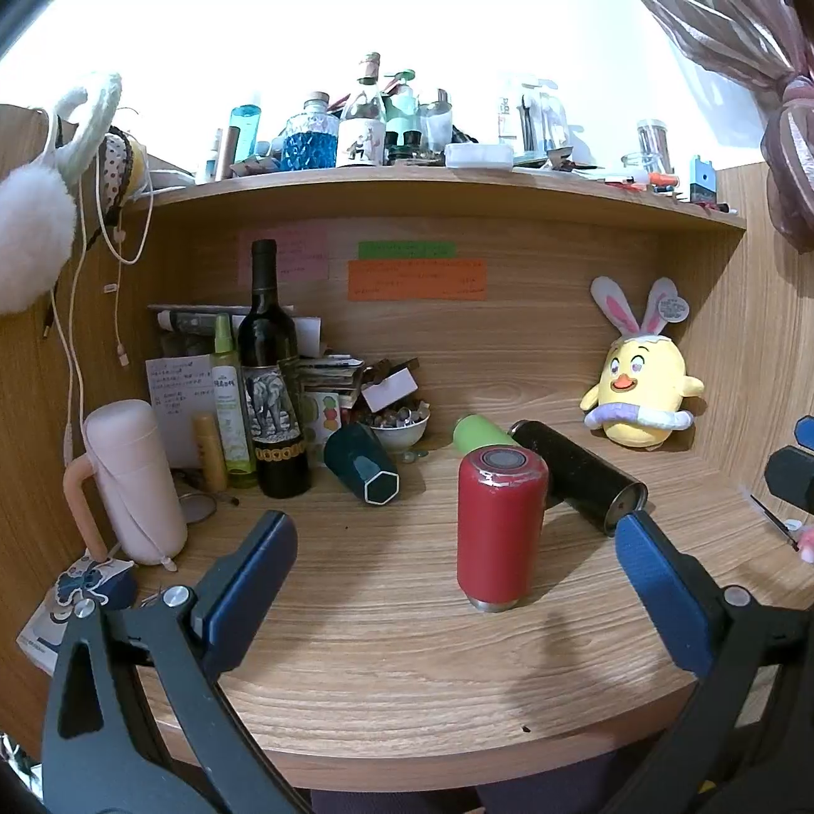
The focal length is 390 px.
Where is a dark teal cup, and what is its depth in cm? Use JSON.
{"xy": [357, 459], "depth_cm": 41.4}
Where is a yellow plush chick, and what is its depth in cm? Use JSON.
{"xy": [643, 386], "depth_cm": 51.4}
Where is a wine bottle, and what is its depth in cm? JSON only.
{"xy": [267, 337], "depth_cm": 37.0}
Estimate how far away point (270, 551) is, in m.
0.088
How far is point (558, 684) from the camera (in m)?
0.204
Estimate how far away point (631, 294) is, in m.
0.615
